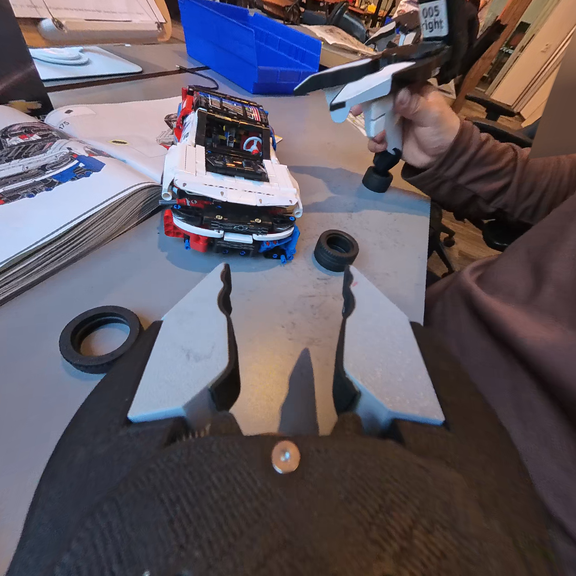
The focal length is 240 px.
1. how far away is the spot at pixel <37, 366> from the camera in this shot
Looks like 0.146 m.
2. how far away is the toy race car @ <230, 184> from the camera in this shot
Looks like 0.206 m.
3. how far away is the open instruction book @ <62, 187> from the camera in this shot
Looks like 0.202 m.
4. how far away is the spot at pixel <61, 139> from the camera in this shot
Looks like 0.235 m.
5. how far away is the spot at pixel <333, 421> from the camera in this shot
Looks like 0.164 m.
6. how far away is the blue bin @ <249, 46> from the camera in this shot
Looks like 0.488 m.
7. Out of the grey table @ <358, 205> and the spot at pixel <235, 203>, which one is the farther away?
The grey table @ <358, 205>, I'd say.
